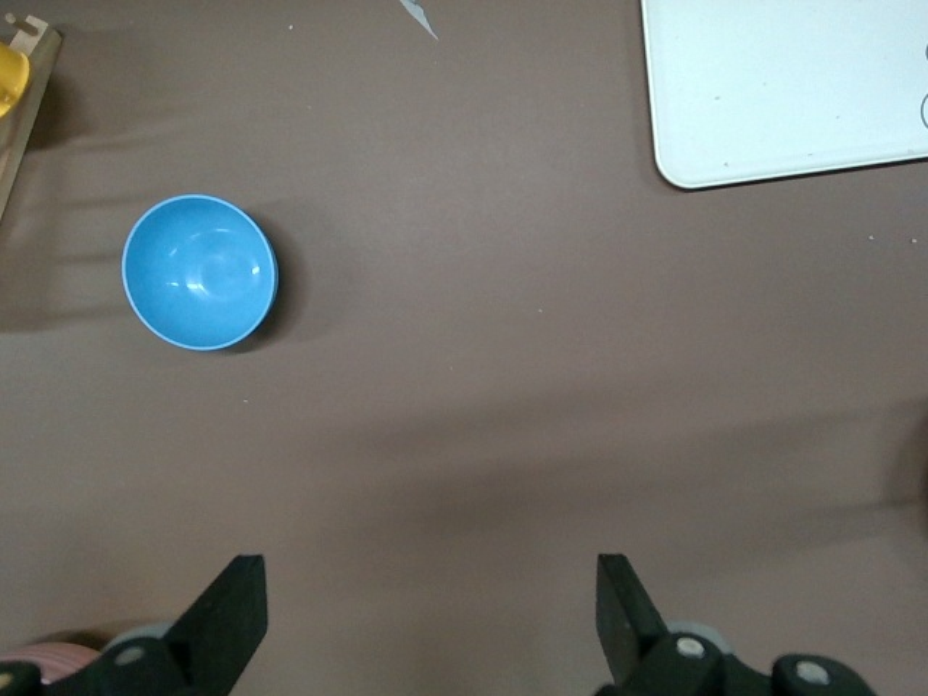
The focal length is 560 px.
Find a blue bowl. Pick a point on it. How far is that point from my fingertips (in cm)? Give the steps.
Where the fingertips would meet: at (433, 566), depth ≈ 16.4 cm
Blue bowl: at (197, 260), depth ≈ 52.0 cm
Forward = object depth - fingertip depth = 52.0 - 16.4 = 35.6 cm
Right of the fingertips ≈ -24.1 cm
Down from the fingertips ≈ -15.0 cm
Straight-line distance = sqrt(forward^2 + right^2 + down^2) = sqrt(35.6^2 + (-24.1)^2 + (-15.0)^2) = 45.5 cm
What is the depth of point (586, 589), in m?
0.57
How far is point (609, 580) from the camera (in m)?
0.14
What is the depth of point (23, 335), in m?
0.55
